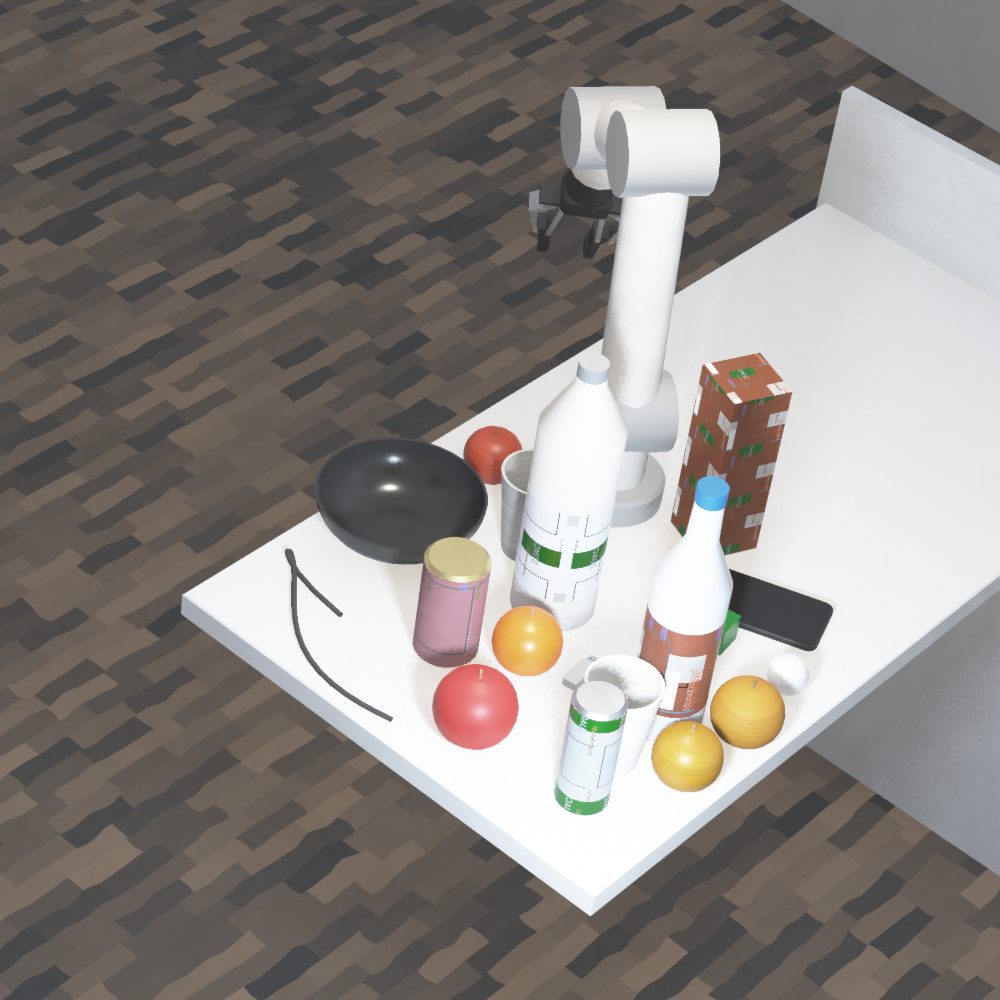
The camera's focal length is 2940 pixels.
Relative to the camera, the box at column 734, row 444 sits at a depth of 10 ft.
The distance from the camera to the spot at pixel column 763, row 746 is 9 ft.
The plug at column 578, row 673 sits 10 ft from the camera.
